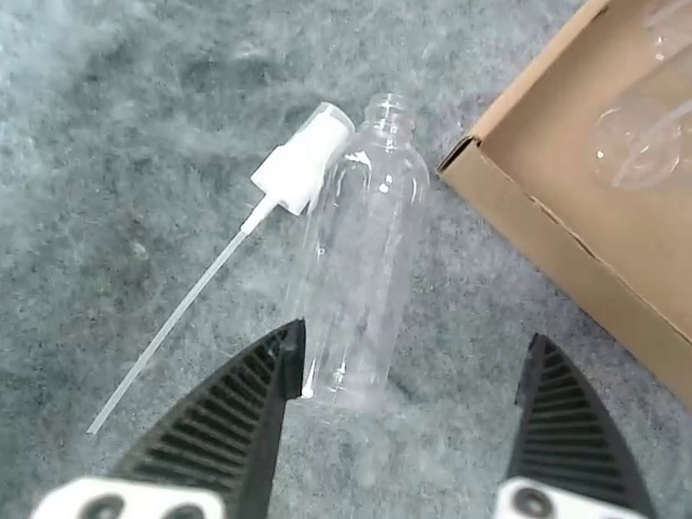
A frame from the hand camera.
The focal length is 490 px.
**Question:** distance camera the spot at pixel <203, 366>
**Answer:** Approx. 19.7 centimetres.

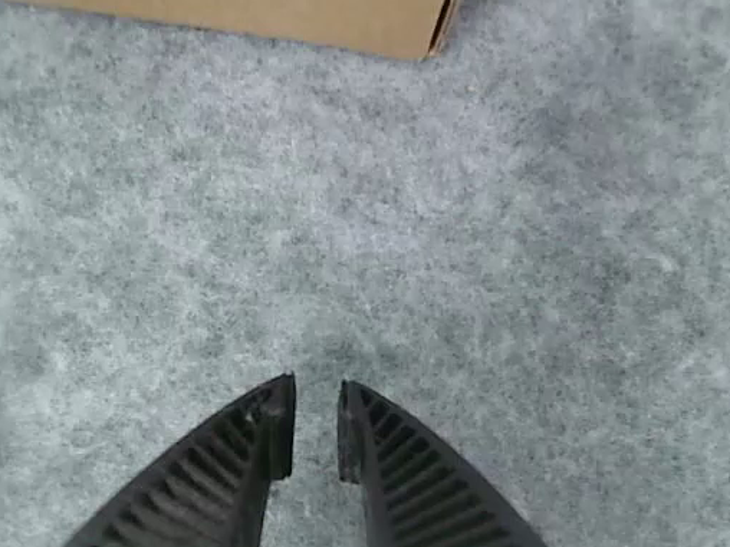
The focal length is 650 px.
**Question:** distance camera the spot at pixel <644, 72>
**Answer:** Approx. 15.9 centimetres.

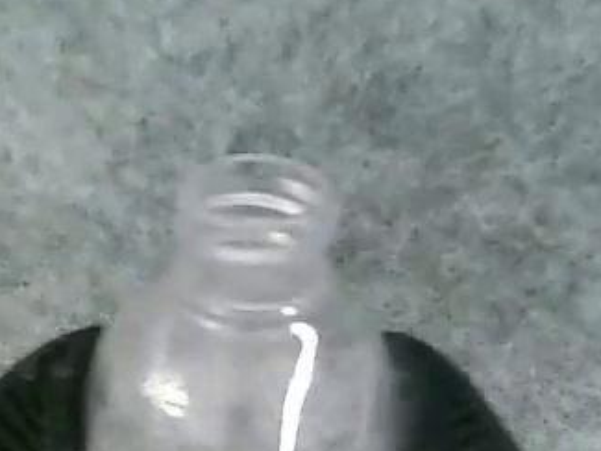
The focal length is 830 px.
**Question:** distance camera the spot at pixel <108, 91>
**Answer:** Approx. 12.1 centimetres.

